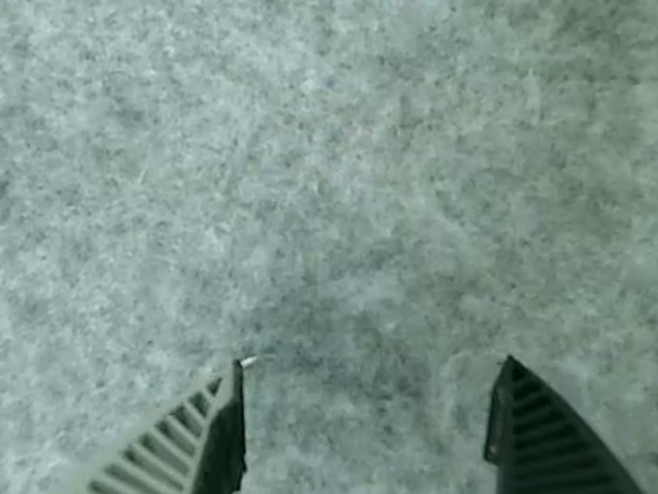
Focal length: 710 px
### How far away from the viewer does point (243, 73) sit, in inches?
approximately 5.4 inches

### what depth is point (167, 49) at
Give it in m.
approximately 0.136 meters

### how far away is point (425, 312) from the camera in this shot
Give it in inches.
approximately 5.6 inches

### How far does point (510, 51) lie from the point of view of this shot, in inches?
approximately 5.3 inches

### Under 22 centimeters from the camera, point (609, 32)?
yes

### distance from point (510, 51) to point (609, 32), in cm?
approximately 1.9 centimeters

